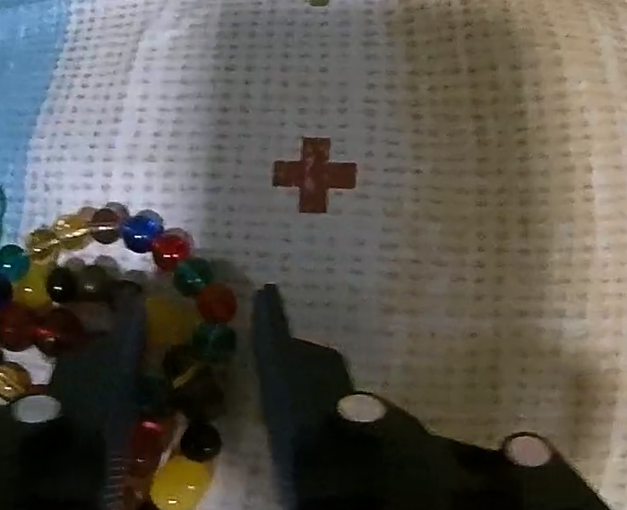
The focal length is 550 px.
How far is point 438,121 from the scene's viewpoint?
131mm

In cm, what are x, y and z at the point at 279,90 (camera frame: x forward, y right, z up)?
(13.8, -0.8, 4.2)

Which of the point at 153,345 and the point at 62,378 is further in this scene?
the point at 153,345

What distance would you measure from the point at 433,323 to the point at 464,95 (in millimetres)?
57

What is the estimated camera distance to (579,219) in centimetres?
12.2

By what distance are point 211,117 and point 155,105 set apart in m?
0.018

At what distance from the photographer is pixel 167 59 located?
14.6 centimetres

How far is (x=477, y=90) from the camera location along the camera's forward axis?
0.132 m

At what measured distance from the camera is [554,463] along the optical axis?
0.076 m

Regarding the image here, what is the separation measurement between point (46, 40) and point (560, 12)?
162 mm

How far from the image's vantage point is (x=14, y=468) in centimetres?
6.3

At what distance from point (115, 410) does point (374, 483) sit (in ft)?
0.131

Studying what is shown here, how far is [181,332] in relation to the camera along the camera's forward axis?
0.125m

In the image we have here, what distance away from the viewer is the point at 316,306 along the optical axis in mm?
124

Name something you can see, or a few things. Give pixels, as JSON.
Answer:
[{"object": "multicoloured bead bracelets", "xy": [66, 306]}]

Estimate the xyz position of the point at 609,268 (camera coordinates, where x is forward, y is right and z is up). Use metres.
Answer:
(0.118, 0.071, -0.005)

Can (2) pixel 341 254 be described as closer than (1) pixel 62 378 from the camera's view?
No

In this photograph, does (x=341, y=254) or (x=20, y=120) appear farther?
(x=20, y=120)
